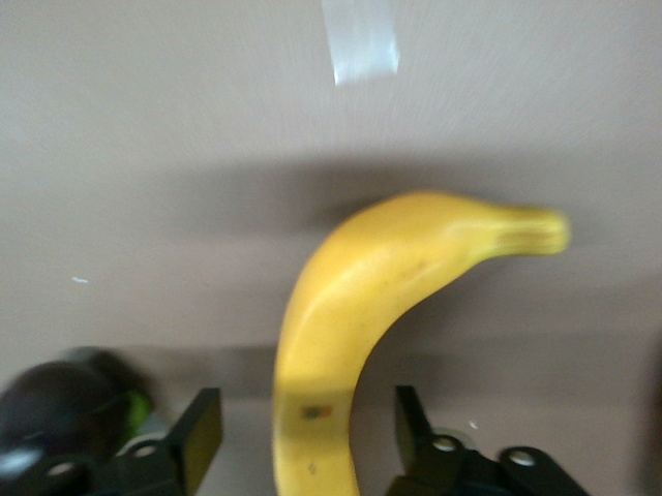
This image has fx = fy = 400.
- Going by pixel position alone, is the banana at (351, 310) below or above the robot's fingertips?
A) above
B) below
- A)
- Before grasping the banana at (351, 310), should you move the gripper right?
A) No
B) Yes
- B)
